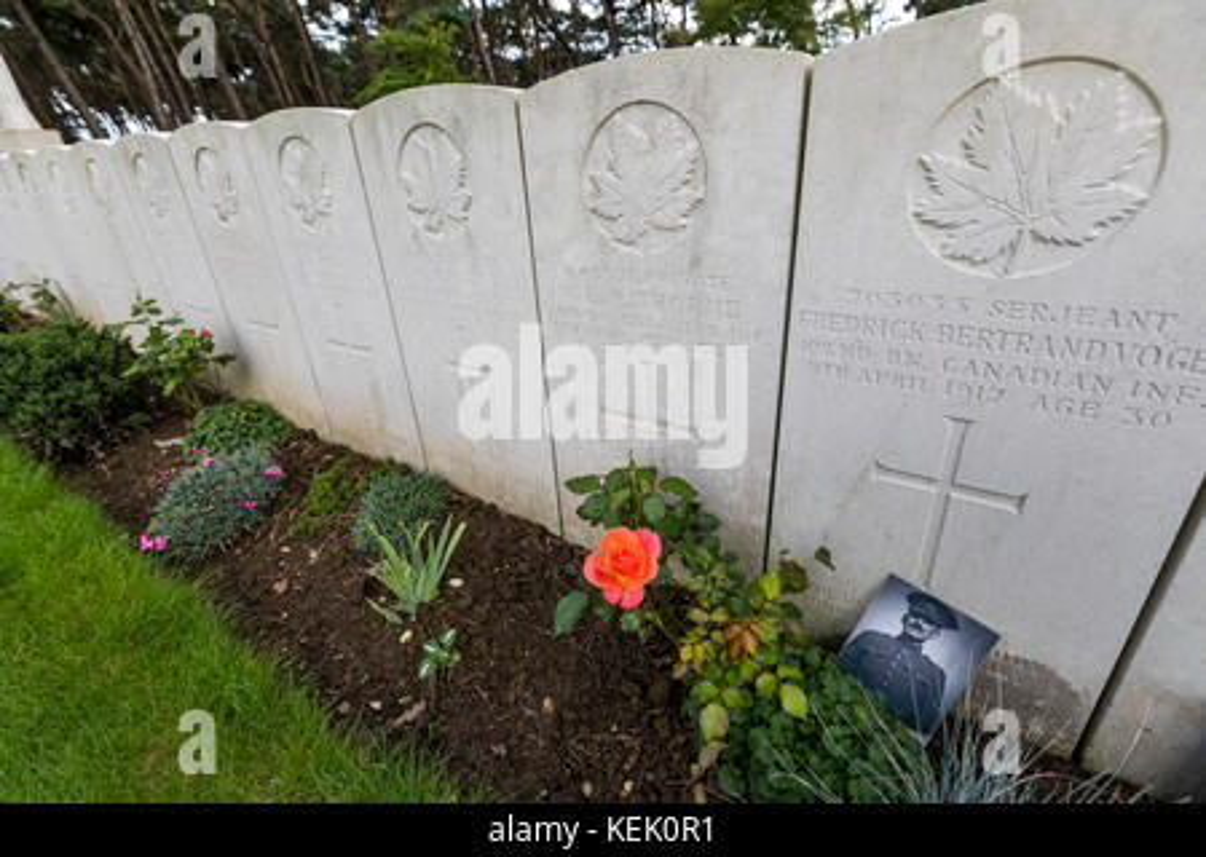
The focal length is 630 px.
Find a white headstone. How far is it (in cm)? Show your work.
Location: (671, 258)
Opposite edges: (660, 54), (751, 563)
Size in the image = √((751 − 660)² + (563 − 54)²) = 517 px
True size ≈ 72.0 cm
Distance from the camera = focal length × true size ÷ size in the image = 630 × 72.0 ÷ 517 = 87.7 cm
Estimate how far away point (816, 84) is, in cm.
70.9
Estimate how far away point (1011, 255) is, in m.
0.673
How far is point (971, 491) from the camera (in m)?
0.785
